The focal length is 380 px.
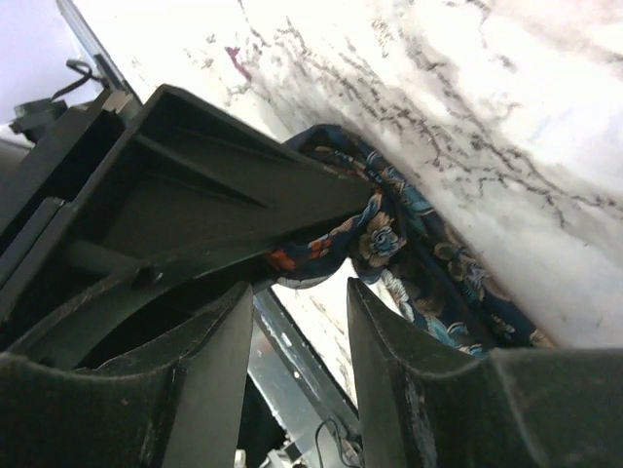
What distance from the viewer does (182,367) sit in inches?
2.73

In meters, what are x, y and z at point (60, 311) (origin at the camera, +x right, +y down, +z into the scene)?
(-0.061, 0.018, 0.091)

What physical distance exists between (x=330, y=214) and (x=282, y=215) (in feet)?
0.054

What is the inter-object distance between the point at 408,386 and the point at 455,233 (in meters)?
0.096

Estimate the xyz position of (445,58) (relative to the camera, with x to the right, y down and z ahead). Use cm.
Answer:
(3.5, -4.8, 10.2)

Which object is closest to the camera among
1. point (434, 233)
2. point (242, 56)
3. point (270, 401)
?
point (434, 233)

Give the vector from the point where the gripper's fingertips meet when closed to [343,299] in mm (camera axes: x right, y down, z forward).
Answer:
(24, 20, 87)

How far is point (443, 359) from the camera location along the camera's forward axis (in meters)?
0.072

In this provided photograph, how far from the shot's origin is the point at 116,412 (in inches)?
1.94

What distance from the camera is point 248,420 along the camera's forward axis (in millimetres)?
1009

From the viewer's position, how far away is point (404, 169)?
0.136m

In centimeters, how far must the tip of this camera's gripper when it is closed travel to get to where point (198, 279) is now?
3.9

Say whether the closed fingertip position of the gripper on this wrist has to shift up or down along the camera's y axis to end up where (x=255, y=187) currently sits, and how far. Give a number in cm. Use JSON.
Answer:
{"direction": "up", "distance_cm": 3.6}

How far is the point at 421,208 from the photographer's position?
133 millimetres

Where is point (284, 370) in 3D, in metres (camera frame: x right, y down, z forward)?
(-0.038, 0.176, 0.498)

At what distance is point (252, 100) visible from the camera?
0.687ft

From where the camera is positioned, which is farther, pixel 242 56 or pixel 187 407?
pixel 242 56

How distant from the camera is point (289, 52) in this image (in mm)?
159

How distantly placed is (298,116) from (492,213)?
3.96 inches

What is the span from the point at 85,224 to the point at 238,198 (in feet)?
0.151

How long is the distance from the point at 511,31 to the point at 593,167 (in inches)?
1.40

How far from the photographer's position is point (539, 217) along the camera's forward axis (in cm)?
10.1

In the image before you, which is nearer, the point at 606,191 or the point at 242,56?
the point at 606,191

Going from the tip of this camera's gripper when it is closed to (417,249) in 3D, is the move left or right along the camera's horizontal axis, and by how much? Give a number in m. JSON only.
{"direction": "right", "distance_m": 0.044}

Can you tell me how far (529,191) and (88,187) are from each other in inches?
4.71

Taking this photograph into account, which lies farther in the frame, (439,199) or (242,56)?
(242,56)

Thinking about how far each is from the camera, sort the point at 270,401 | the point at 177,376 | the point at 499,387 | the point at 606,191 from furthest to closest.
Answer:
the point at 270,401, the point at 606,191, the point at 177,376, the point at 499,387
